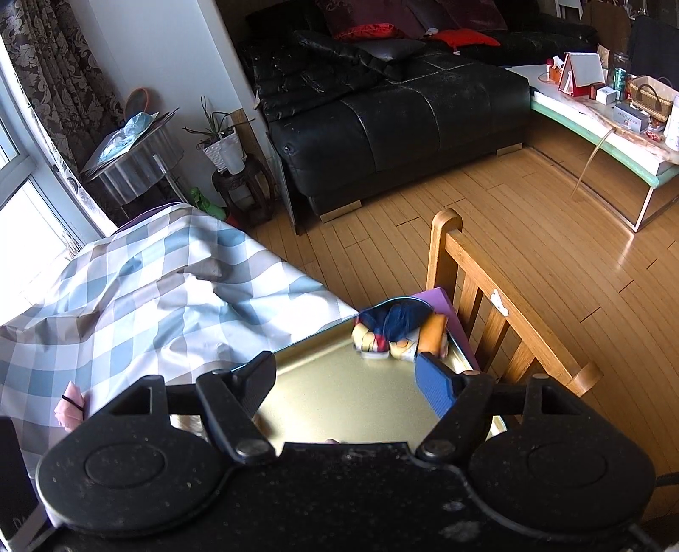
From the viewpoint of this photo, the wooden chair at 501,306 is 26.4 cm away.
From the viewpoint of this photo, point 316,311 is 39.0 cm away.
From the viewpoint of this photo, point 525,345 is 24.6 cm away.
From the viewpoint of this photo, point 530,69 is 111.4 cm away.
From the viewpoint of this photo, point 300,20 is 146.4 cm away.
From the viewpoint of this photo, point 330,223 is 110.3 cm away.
